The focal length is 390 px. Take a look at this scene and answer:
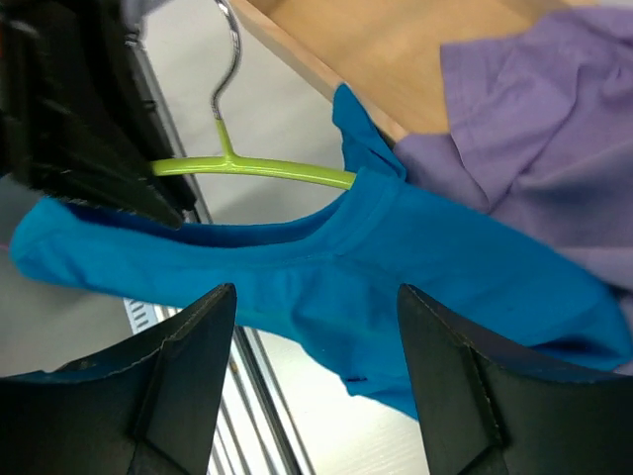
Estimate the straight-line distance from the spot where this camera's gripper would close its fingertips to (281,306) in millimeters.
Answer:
100

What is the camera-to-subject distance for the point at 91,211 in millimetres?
231

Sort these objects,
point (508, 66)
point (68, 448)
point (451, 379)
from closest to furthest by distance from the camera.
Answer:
point (68, 448) < point (451, 379) < point (508, 66)

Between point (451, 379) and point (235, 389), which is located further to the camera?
point (235, 389)

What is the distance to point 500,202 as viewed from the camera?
36.9 cm

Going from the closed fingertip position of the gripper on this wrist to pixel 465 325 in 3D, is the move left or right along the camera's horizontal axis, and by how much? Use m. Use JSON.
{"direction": "right", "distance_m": 0.039}

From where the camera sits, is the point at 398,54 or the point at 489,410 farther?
the point at 398,54

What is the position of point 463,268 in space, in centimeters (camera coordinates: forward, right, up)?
(21.2, 7.8, -1.5)

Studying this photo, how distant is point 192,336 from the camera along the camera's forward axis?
0.322 feet

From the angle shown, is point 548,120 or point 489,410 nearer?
point 489,410

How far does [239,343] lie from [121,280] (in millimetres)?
238

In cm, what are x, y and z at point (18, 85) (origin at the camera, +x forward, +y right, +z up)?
(15.6, -12.3, 6.3)

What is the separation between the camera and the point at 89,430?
0.057 meters

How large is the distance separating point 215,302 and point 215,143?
449 millimetres

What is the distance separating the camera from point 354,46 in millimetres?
498

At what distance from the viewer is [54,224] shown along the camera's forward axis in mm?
234

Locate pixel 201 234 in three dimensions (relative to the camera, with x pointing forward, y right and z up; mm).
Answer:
(249, -77, 5)

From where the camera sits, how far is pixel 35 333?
0.544 meters

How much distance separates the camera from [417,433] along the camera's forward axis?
1.320ft

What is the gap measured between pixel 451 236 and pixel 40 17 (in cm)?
19.9

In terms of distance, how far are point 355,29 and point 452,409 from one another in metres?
0.520

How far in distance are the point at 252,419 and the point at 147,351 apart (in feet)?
1.341

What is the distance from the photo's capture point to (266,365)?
455 mm

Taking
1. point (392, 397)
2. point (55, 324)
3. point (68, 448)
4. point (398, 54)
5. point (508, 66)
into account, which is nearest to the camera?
point (68, 448)

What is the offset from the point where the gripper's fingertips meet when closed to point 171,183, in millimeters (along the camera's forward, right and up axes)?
(74, -84, 53)

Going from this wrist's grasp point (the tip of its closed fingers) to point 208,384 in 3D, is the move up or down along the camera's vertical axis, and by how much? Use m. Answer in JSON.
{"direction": "down", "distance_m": 0.022}

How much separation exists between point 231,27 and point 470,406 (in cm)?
60.9
